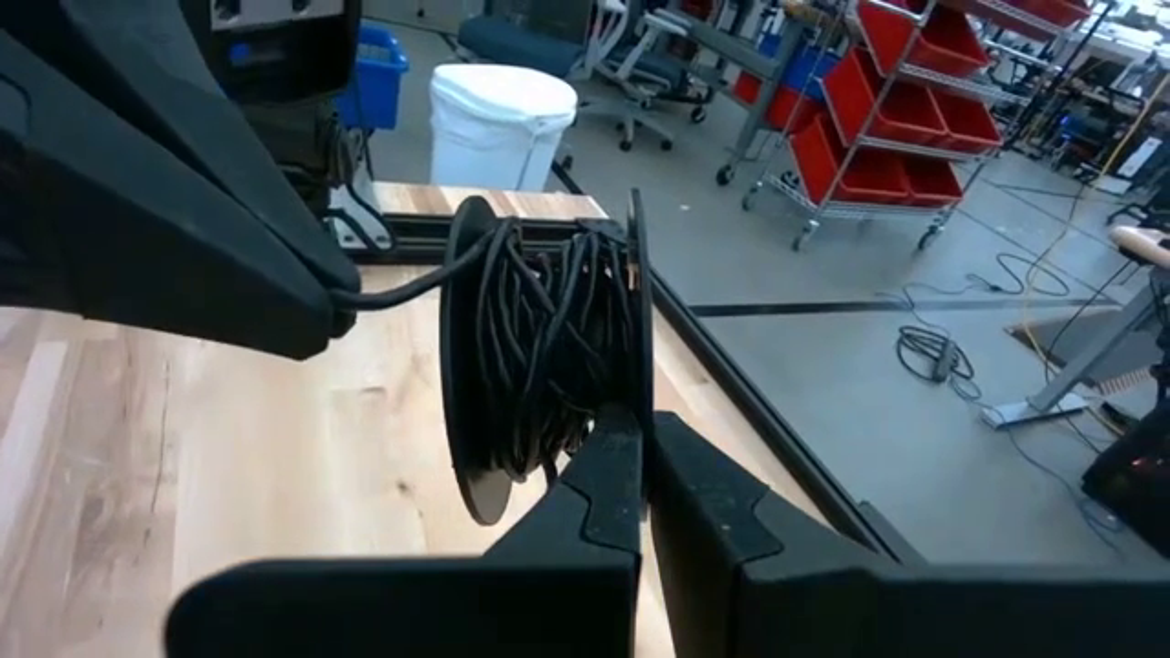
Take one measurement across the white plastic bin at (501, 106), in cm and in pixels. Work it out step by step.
Real size ≈ 38.3 cm
Opposite edges: (432, 127), (565, 127)
Apparent size = 565 − 432 = 133 px
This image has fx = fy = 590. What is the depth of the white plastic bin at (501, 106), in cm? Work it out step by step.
Depth = focal length × real size / apparent size = 590 × 38.3 / 133 = 169.9 cm
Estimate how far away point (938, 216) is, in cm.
358.9
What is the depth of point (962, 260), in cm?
365.1
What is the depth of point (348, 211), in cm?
58.6
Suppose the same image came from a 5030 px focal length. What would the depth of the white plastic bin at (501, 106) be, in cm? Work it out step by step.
Depth = focal length × real size / apparent size = 5030 × 38.3 / 133 = 1448.5 cm
